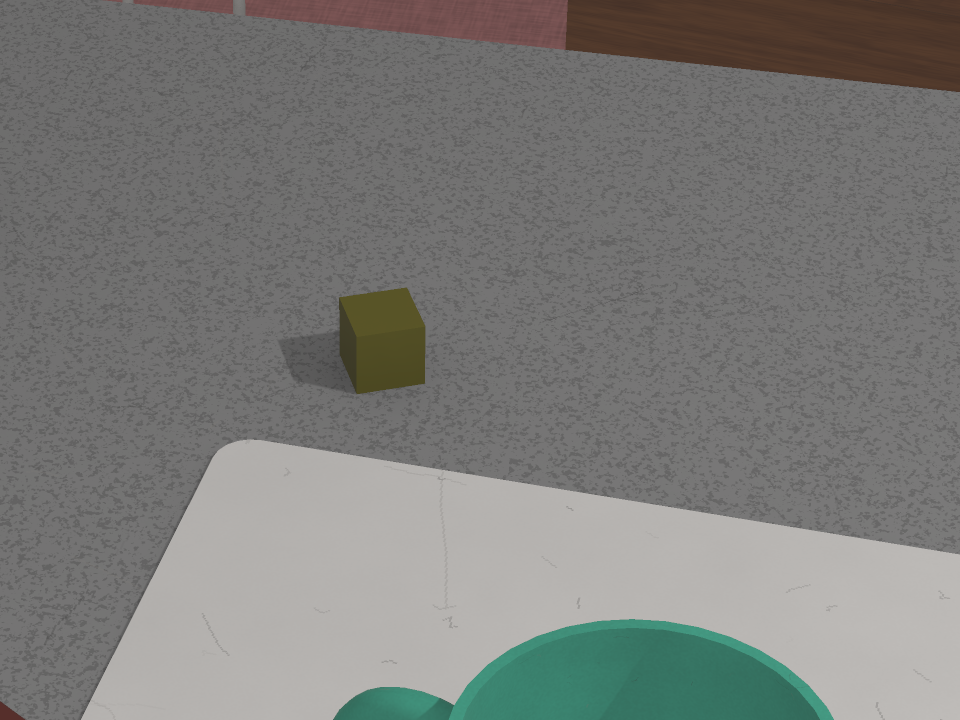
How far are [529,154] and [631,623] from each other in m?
0.35

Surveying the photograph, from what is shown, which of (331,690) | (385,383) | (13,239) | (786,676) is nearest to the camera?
(786,676)

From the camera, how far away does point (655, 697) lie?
2.098 feet

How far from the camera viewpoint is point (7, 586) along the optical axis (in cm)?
76.5

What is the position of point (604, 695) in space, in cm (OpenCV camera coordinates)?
(2.9, 7.8, 63.9)

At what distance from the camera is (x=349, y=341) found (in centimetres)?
84.0

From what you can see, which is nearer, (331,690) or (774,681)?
(774,681)

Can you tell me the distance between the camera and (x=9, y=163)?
3.090 feet

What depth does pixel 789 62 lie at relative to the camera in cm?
143.6

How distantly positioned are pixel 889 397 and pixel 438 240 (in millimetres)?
161

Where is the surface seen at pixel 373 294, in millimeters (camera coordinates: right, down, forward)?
(-33, -20, 846)

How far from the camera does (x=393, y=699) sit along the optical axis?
623 millimetres

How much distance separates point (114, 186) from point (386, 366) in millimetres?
147

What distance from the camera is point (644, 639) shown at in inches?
24.78

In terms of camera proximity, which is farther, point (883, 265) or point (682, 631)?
point (883, 265)

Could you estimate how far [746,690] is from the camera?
2.057 feet

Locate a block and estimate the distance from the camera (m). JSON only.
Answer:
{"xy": [382, 340], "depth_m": 0.832}

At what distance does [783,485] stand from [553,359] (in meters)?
0.09
